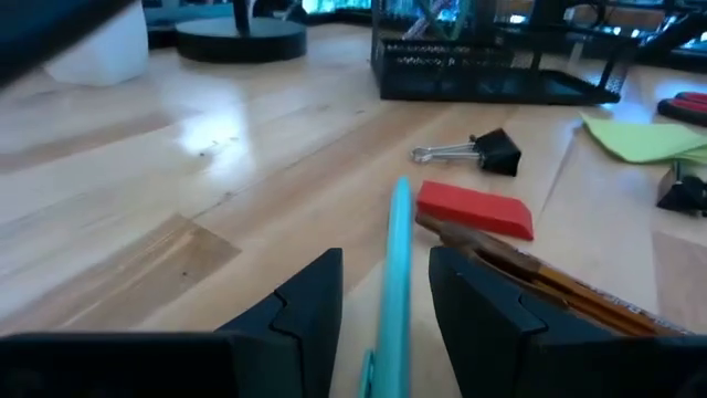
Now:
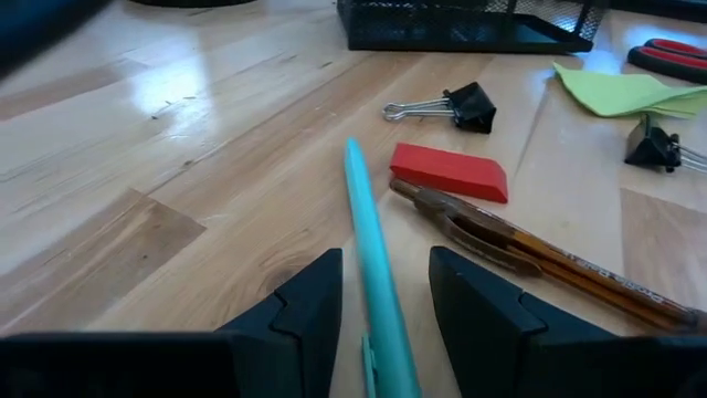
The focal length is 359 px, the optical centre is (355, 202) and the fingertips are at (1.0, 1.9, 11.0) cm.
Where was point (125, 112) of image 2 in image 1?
[176, 149]
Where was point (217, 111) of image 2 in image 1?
[257, 150]
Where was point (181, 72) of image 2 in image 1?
[227, 117]
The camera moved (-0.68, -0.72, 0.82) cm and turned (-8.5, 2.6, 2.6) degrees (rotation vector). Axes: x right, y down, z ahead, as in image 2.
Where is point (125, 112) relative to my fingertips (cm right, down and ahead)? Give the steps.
Same point in image 1: (176, 149)
Lens distortion: too large to triangulate
Depth by eye ≈ 16.0 cm
Right of the camera ≈ -10.4 cm
Down from the camera ≈ -4.1 cm
From the fingertips = (right, down, depth) - fingertips = (-10.4, -4.1, 16.0) - (1.0, 1.9, 11.0) = (-11.4, -6.0, 5.0) cm
Is that point where the fingertips would close? no
